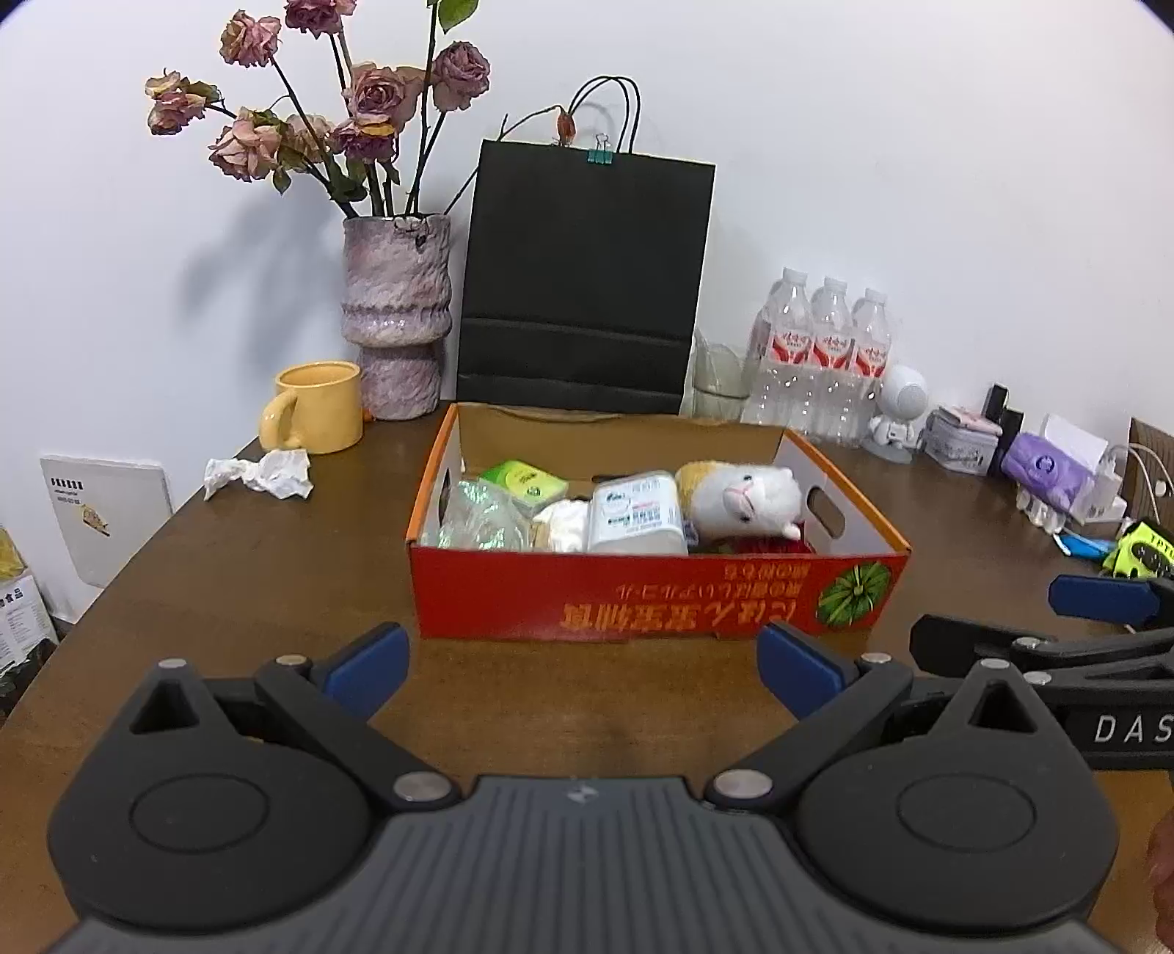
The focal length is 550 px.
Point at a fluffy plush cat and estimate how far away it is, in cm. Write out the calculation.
Location: (727, 501)
Edges: (738, 464), (740, 536)
Size in the image = sqrt((740 - 738)^2 + (536 - 464)^2) = 72 px
Real size ≈ 5.0 cm
Depth = focal length * real size / size in the image = 550 * 5.0 / 72 = 38.2 cm
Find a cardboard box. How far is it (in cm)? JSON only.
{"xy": [470, 594], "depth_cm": 30.7}
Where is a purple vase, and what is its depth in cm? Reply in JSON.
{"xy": [397, 296], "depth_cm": 54.6}
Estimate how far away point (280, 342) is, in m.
0.68
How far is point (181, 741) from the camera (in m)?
0.06
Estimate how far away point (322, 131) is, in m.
0.46
